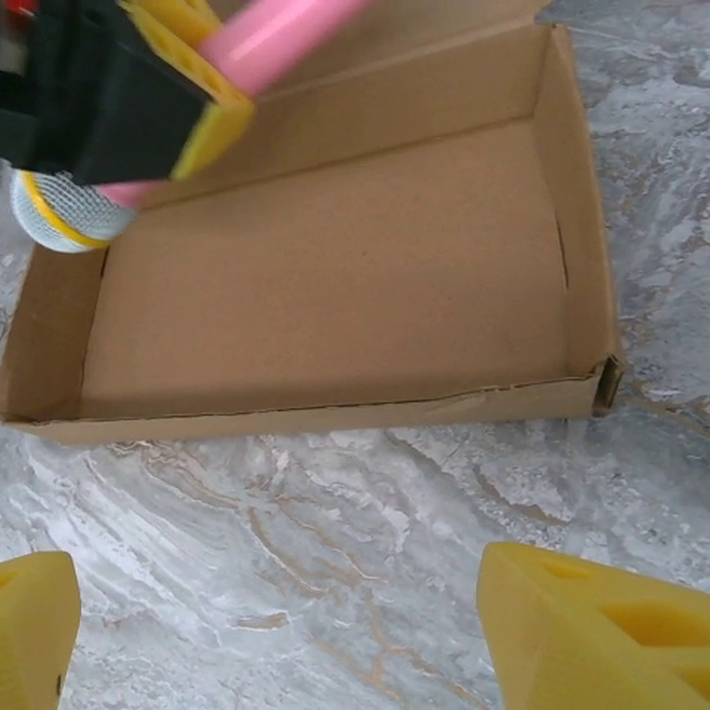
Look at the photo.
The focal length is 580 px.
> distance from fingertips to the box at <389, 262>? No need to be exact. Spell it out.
twenty-three centimetres
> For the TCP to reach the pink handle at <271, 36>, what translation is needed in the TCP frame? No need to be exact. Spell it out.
zero centimetres to the left, nine centimetres up, seventeen centimetres forward
